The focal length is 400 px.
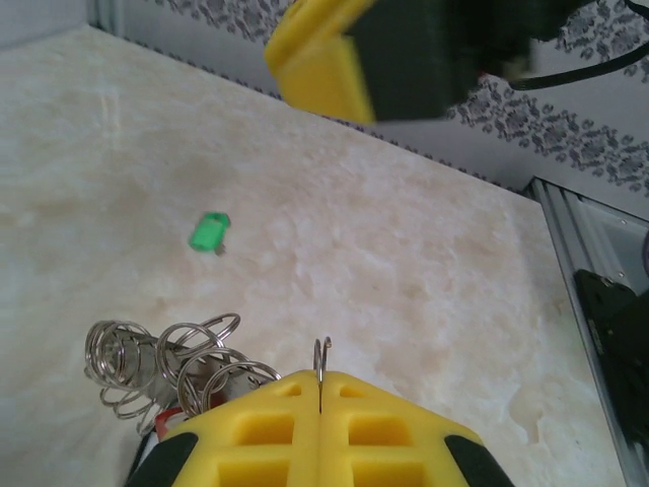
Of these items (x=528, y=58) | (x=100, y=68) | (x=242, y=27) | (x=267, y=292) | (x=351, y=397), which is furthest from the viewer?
(x=242, y=27)

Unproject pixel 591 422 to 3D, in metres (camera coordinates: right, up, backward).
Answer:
(0.218, -0.140, -0.314)

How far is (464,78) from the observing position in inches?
6.28

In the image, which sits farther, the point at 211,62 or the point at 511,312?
the point at 211,62

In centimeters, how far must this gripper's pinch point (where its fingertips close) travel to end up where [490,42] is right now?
14.3

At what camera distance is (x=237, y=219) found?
37.1cm

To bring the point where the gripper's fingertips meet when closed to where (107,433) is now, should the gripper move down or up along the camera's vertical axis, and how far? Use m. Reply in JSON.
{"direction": "down", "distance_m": 0.069}

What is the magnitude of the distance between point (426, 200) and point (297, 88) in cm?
35.2

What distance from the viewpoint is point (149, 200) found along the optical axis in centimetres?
35.7

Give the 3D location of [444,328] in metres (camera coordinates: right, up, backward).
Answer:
(0.110, -0.070, -0.344)

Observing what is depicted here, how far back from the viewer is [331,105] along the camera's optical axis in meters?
0.16

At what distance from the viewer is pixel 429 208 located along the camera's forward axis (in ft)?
1.56

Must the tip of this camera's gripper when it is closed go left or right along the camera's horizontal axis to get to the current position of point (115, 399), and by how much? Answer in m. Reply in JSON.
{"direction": "left", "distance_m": 0.120}

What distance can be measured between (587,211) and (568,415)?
1.258 feet

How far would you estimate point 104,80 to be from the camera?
19.00 inches

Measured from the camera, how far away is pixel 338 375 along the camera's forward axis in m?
0.09

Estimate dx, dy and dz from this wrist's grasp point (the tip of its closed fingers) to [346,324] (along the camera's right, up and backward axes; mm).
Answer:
(22, -27, -225)

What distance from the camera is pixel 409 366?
1.002 feet

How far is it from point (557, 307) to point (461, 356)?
153mm

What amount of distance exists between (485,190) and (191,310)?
1.410ft

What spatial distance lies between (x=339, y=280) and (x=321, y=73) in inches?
8.73

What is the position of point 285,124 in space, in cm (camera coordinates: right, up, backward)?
(-4.2, 16.1, -52.5)

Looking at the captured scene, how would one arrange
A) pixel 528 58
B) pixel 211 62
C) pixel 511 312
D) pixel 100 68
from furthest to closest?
pixel 211 62
pixel 100 68
pixel 511 312
pixel 528 58

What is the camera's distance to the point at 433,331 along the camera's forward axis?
33.8cm

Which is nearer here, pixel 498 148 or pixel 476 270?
pixel 476 270

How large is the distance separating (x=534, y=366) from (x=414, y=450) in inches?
13.26

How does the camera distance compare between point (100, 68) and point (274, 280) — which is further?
point (100, 68)
